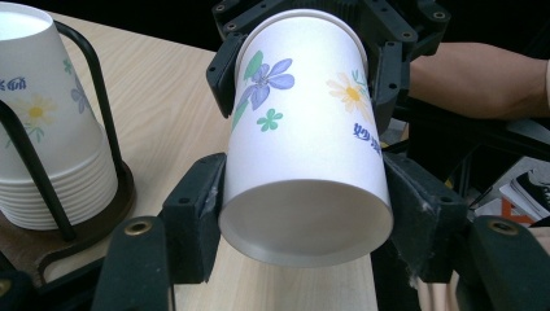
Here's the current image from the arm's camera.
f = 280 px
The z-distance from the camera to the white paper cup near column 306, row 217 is 7.8 cm.
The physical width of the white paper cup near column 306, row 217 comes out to 4.5 cm.
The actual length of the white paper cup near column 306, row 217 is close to 8.8 cm.
